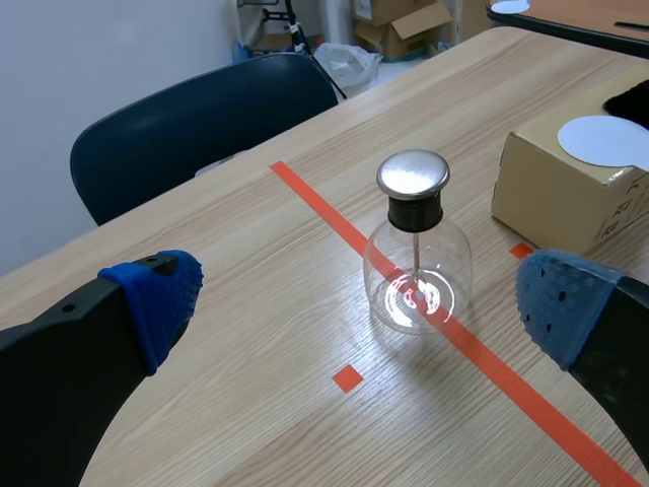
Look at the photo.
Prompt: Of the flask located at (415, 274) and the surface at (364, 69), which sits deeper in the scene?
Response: surface at (364, 69)

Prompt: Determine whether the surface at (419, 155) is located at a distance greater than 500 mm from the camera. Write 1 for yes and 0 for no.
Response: 0

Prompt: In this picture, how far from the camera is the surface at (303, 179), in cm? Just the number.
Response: 52.2

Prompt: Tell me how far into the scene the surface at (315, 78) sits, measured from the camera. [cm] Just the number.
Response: 64.0

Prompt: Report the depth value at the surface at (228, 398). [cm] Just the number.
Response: 34.8

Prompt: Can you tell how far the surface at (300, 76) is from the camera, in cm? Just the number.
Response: 63.3

